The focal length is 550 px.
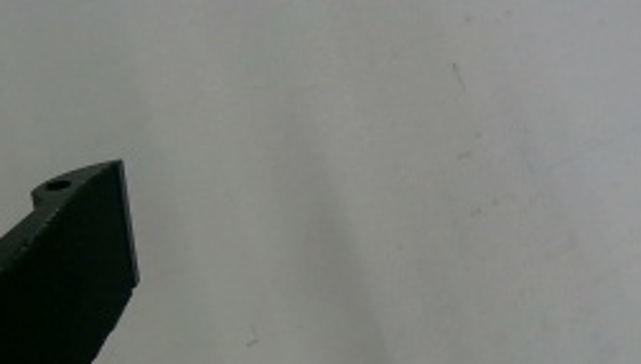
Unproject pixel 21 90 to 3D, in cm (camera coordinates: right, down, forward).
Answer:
(-14.0, -4.3, 25.8)

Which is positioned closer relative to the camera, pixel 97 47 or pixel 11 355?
pixel 11 355

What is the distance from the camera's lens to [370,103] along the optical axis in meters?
0.264

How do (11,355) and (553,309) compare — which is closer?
(11,355)

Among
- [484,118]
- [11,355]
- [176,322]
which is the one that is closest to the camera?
[11,355]

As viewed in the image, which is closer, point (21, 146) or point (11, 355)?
point (11, 355)

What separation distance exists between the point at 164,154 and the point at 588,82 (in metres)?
0.210

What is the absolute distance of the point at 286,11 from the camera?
0.886ft

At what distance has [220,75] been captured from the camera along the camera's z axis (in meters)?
0.263

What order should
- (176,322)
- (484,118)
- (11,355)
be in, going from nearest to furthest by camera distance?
(11,355), (176,322), (484,118)

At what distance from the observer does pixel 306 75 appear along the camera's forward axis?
0.265 m

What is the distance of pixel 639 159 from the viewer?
265 mm

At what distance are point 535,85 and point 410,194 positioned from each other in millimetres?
85

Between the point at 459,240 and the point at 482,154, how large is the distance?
4.3 centimetres

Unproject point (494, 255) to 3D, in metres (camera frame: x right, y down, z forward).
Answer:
(0.080, 0.034, 0.255)

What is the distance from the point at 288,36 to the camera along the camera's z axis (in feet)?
0.879

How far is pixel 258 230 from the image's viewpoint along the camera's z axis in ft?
0.828

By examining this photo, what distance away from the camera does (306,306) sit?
0.814 ft

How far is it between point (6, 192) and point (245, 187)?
0.107 meters

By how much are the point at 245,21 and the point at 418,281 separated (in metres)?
0.148

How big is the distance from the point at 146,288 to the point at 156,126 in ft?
0.241

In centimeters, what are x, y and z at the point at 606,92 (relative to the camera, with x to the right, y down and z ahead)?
(14.3, -4.4, 27.0)

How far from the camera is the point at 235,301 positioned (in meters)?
0.247
